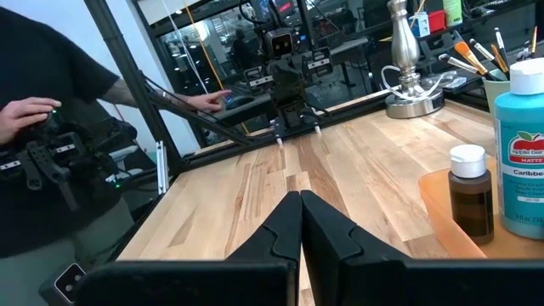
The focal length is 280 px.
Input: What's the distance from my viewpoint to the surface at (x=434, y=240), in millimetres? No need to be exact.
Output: 297 millimetres
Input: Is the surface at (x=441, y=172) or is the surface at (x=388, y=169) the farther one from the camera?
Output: The surface at (x=388, y=169)
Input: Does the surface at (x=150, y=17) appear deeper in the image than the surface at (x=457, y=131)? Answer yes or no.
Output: Yes
